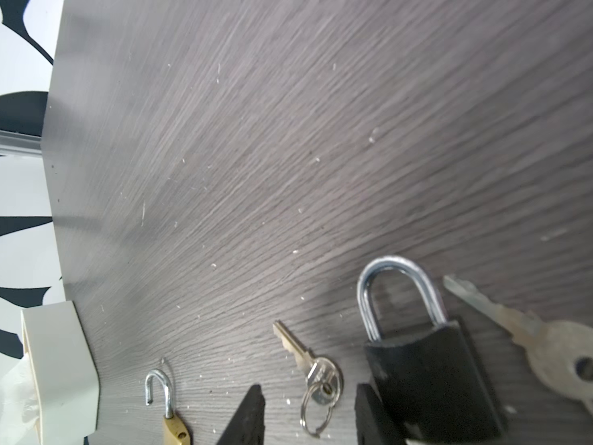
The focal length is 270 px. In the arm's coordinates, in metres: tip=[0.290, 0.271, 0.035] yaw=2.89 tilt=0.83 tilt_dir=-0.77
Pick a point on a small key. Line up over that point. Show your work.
Small key: at (309, 360)
Going straight down, the gripper lands at: (341, 374)
Gap right in the image ≈ -0.017 m
Gap up in the image ≈ 0.001 m
Image right, in the arm's axes = (cos(yaw), sin(yaw)) = (cos(2.89), sin(2.89)) = (-0.969, 0.249)
Image up, in the arm's axes = (-sin(yaw), cos(yaw)) = (-0.249, -0.969)
Move = gap right × image right + gap up × image up = -0.017 × (-0.969, 0.249) + 0.001 × (-0.249, -0.969) = (0.016, -0.005) m
New position = tip + move = (0.290, 0.271) + (0.016, -0.005) = (0.306, 0.266) m
Length of the move = √(0.016² + (-0.005)²) = 0.017 m
Lined up before the move (within 0.02 m)? 0.017 < 0.02, so yes
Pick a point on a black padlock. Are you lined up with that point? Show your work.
Black padlock: at (431, 384)
Going straight down, the gripper lands at: (341, 374)
Gap right in the image ≈ 0.038 m
Gap up in the image ≈ 0.016 m (measured parallel to the ground, though from here the point appears below the landing spot)
Image right, in the arm's axes = (cos(yaw), sin(yaw)) = (cos(2.89), sin(2.89)) = (-0.969, 0.249)
Image up, in the arm's axes = (-sin(yaw), cos(yaw)) = (-0.249, -0.969)
Move = gap right × image right + gap up × image up = 0.038 × (-0.969, 0.249) + 0.016 × (-0.249, -0.969) = (-0.041, -0.006) m
New position = tip + move = (0.290, 0.271) + (-0.041, -0.006) = (0.249, 0.265) m
Length of the move = √((-0.041)² + (-0.006)²) = 0.041 m
Lined up (within 0.02 m)? 0.041 ≥ 0.02, so no
